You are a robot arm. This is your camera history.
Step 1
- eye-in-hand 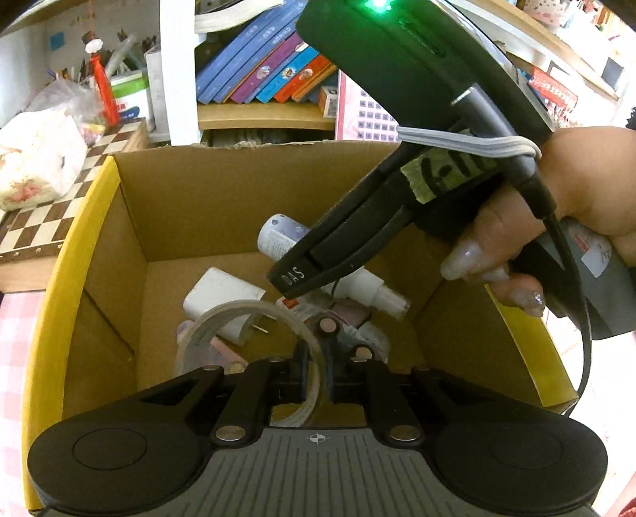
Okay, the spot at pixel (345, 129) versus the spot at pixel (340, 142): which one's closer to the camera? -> the spot at pixel (340, 142)
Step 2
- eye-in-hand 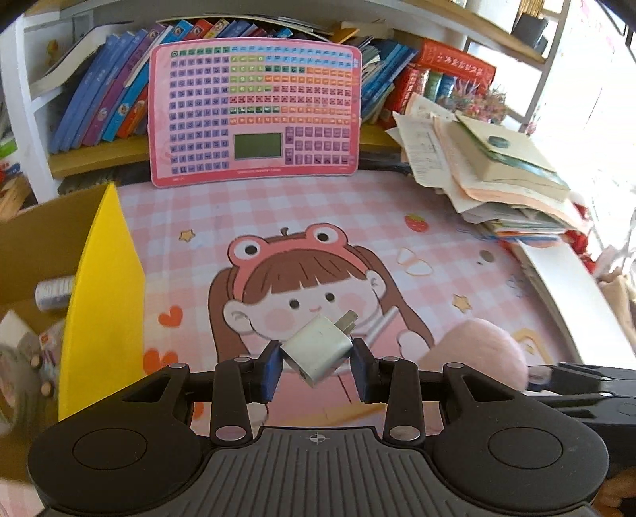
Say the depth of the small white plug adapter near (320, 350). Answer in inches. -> roughly 5.2 in
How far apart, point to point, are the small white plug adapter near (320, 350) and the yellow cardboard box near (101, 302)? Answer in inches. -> roughly 5.6 in
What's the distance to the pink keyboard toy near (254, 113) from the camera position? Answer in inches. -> roughly 14.6 in
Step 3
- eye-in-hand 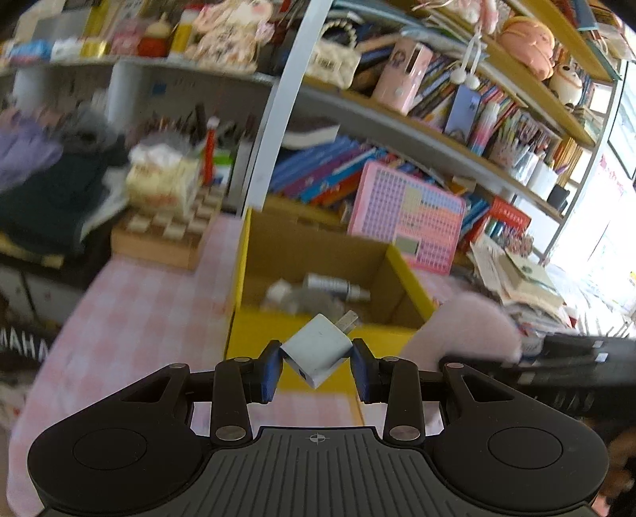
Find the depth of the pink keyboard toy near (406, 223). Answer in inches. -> roughly 27.6 in
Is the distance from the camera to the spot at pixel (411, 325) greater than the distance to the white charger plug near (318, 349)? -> yep
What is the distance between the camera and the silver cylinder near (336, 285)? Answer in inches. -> roughly 18.9 in
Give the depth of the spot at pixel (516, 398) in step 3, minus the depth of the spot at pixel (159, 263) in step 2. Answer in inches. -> -8.9 in
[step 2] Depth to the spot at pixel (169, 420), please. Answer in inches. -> roughly 2.4 in
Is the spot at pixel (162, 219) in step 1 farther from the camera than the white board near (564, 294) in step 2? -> nope
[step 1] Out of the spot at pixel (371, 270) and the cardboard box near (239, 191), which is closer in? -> the cardboard box near (239, 191)
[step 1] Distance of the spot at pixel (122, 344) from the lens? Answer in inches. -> roughly 6.6 in
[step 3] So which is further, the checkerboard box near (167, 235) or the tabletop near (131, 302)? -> the checkerboard box
